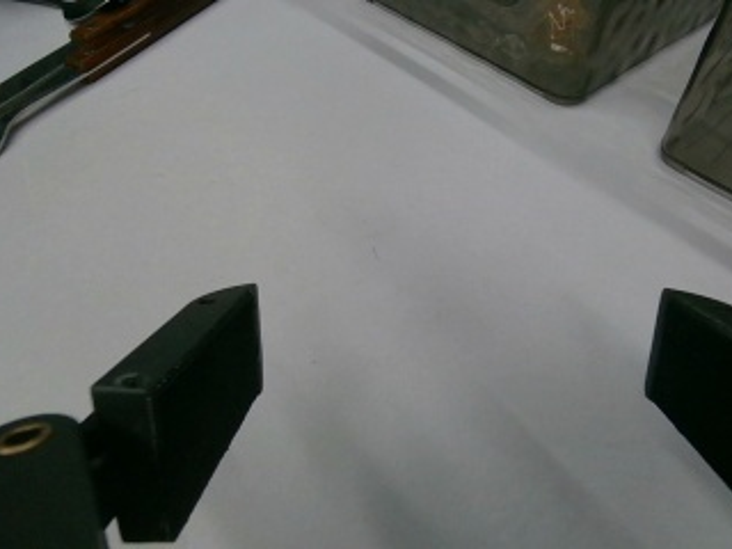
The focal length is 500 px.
Quick one: depth of pixel (x=261, y=479)? [mm] No need to be exact. Say it as you would aloud.
Answer:
One hundred twenty-five millimetres.
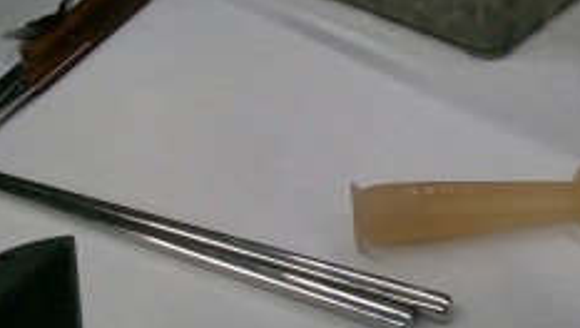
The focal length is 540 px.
Quick one: depth of pixel (x=237, y=43)? [mm] No need to be exact. Say it as you would aloud.
Answer:
Two hundred eighty millimetres.
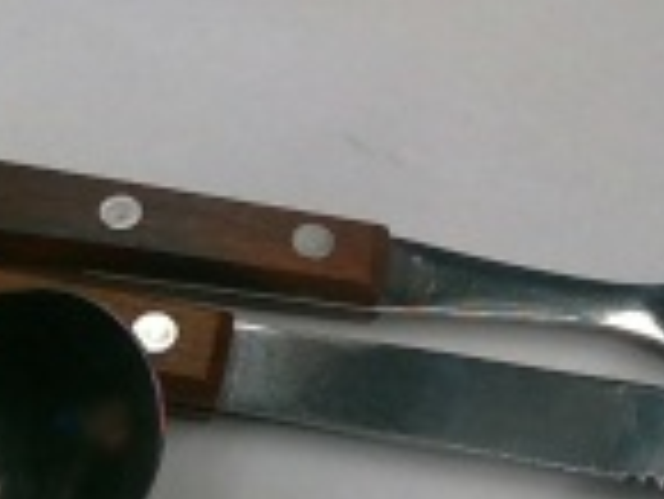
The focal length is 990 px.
Quick one: depth of pixel (x=176, y=43)? [mm] No need to be exact. Say it as you would aloud.
Answer:
One hundred seventy millimetres.
